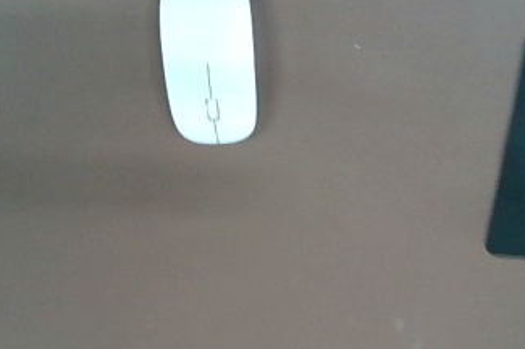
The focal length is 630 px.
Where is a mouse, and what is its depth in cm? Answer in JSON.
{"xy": [205, 2], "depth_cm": 38.5}
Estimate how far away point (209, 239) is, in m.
0.457
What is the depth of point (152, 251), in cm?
46.2
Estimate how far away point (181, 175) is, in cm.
43.8
